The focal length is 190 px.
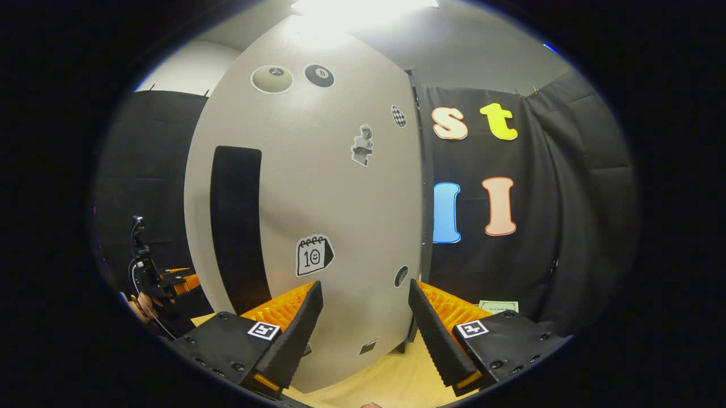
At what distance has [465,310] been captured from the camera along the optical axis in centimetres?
8.3

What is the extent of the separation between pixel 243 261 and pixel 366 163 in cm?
17.8

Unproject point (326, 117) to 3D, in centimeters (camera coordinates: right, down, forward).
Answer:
(-3.9, -10.7, 16.4)

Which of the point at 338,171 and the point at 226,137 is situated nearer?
the point at 226,137

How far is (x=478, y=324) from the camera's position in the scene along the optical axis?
59 mm

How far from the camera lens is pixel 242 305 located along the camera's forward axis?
97mm

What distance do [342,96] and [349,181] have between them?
12.1cm

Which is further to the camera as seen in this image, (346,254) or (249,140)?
(346,254)

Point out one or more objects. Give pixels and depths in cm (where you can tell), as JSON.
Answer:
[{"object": "bright ceiling light", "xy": [363, 8]}, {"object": "small green card", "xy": [497, 306], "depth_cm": 38.7}]

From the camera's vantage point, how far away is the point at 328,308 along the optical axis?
0.17 meters

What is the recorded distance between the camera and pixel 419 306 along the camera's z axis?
11.0 centimetres

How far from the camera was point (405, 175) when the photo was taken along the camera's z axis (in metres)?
0.28

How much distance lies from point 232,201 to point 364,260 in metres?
0.17

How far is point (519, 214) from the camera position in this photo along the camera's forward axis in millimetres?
533

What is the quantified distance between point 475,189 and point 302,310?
0.74m

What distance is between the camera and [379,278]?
24.2cm

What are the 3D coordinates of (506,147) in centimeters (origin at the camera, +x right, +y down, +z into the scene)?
(64.0, -31.1, 57.9)

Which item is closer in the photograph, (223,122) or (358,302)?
(223,122)
